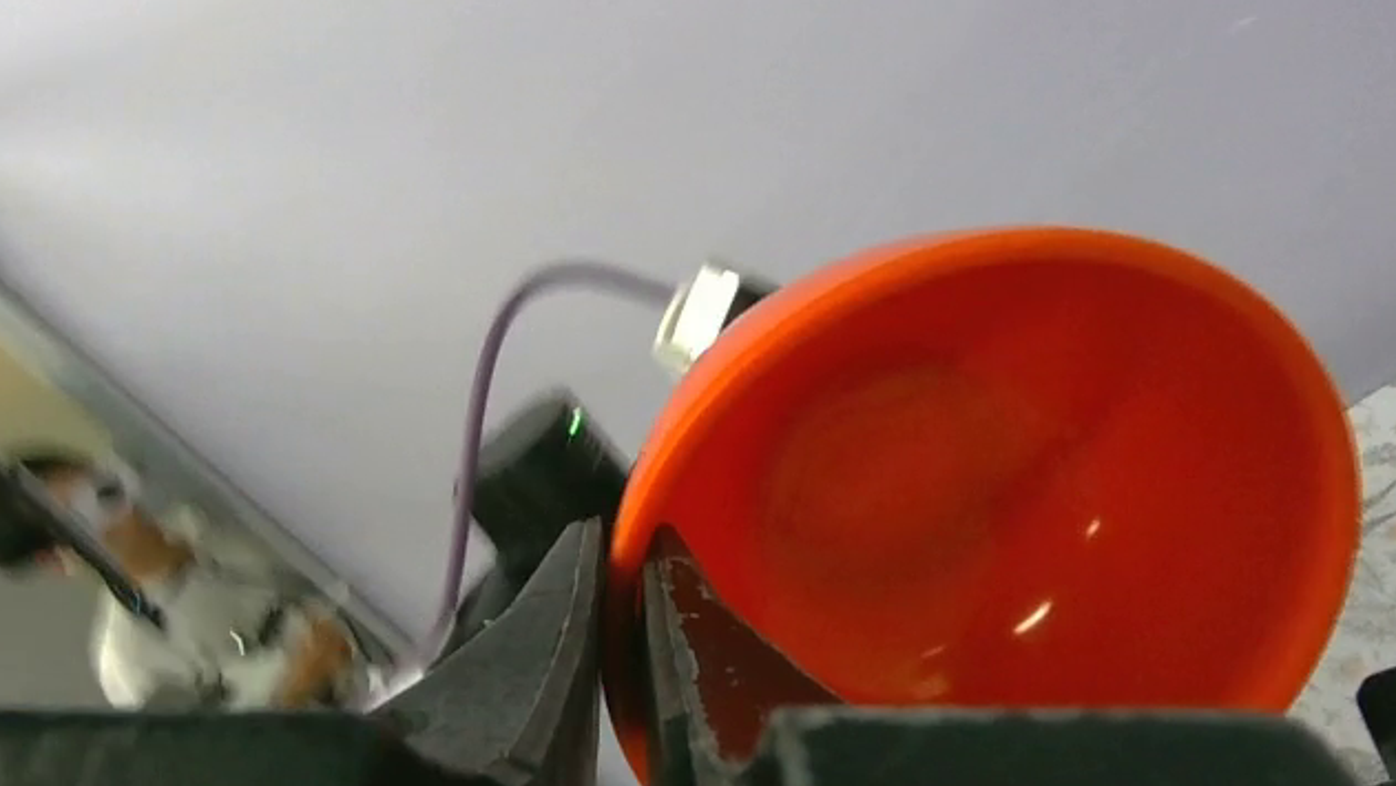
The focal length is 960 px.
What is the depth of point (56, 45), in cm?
71.0
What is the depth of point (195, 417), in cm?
82.4
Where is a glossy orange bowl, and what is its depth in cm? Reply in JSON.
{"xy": [994, 472], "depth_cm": 17.3}
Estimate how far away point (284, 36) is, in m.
0.698
